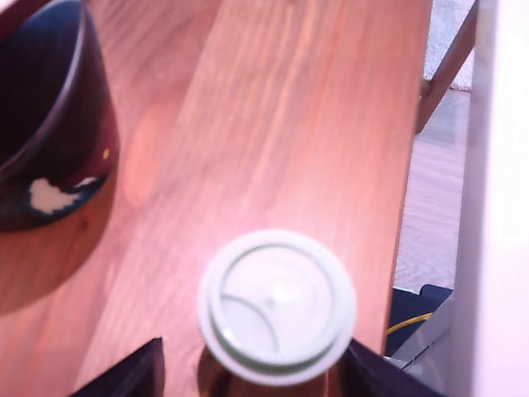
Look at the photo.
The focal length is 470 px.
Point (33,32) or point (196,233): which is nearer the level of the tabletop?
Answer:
point (196,233)
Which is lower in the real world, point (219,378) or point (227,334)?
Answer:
point (219,378)
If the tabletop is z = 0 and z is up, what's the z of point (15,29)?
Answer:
7.3 centimetres
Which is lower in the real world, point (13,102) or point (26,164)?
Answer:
point (26,164)
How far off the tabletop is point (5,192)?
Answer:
2.8 centimetres
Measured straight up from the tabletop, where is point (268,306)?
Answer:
4.0 centimetres
